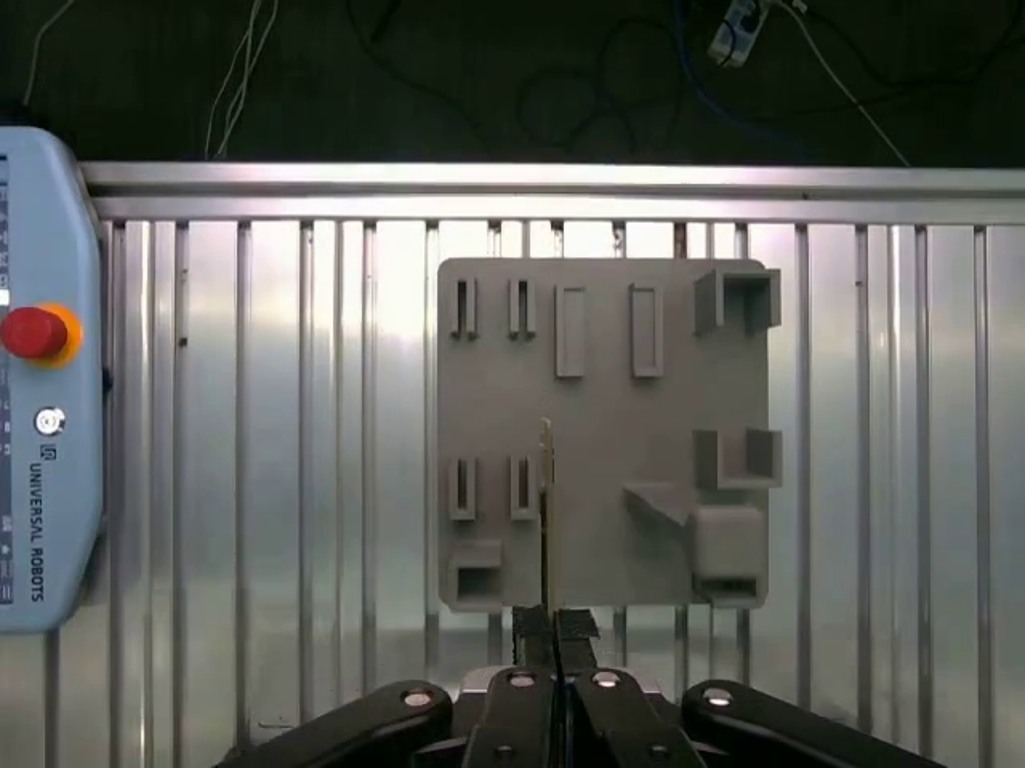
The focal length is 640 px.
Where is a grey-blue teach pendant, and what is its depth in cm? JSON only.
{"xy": [39, 464], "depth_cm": 36.1}
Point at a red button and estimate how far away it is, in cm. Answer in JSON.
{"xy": [32, 333], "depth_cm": 34.4}
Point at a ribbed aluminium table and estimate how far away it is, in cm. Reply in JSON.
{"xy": [289, 482], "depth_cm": 39.9}
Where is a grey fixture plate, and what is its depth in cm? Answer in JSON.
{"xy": [607, 434], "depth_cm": 39.7}
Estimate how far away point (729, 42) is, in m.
1.239
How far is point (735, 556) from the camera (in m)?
0.259
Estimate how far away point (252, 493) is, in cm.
39.8
